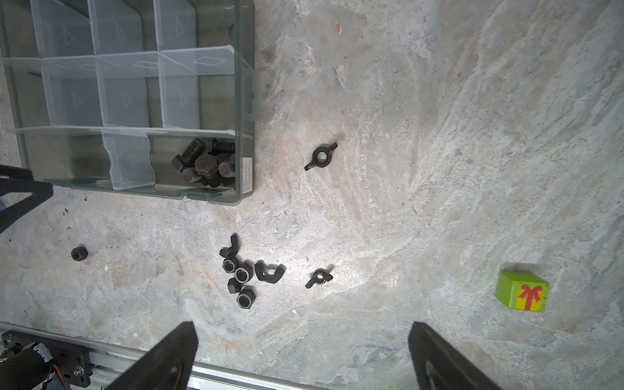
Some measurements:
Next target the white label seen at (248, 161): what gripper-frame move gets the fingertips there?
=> Left: 2.5 inches, up: 0.8 inches, forward: 6.8 inches
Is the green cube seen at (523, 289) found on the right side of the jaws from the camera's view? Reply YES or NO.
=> YES
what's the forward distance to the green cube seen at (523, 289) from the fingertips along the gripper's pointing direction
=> About 3.6 inches
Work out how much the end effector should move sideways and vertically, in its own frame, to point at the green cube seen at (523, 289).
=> Right: 8.2 inches, down: 2.8 inches
